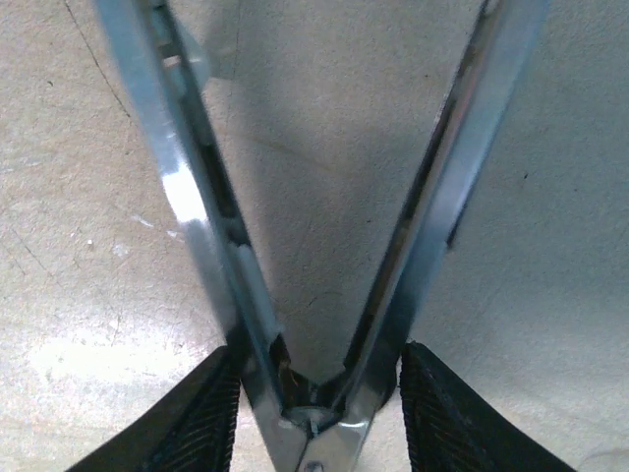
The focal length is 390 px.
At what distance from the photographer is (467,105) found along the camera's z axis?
9.3 cm

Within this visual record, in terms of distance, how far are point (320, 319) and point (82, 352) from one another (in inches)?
2.72

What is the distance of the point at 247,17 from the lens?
0.100 m

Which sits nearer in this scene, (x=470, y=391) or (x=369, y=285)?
(x=470, y=391)

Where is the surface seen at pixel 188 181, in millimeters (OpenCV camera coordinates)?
(-28, -12, 85)

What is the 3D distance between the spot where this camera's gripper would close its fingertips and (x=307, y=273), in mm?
26

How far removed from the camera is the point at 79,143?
0.102 metres

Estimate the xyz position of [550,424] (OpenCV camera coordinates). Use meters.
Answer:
(0.073, 0.059, 0.118)

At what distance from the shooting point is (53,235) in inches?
4.13

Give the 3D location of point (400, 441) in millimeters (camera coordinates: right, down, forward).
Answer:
(26, 63, 116)

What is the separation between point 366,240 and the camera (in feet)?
0.357

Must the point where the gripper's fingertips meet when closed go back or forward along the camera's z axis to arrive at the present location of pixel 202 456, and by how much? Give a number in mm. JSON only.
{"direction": "back", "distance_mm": 17}

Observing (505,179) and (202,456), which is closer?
(202,456)

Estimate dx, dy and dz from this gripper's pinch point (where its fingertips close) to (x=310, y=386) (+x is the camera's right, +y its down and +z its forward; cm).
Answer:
(-0.3, 1.1, 1.4)

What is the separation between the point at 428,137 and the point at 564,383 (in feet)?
0.282

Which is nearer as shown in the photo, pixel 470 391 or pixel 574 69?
pixel 470 391

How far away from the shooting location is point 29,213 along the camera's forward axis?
0.341ft

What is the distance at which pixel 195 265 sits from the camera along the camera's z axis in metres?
0.108

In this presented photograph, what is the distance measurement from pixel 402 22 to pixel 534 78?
0.040 metres

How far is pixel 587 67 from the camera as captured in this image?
0.347 ft

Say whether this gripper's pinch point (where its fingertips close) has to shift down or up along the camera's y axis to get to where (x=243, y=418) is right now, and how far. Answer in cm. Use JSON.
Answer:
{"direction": "down", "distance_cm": 2.2}

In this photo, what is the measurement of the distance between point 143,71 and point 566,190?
0.116 metres

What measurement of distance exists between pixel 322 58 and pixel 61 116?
0.071 metres

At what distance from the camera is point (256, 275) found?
10.4cm

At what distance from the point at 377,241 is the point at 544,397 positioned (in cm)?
7.2
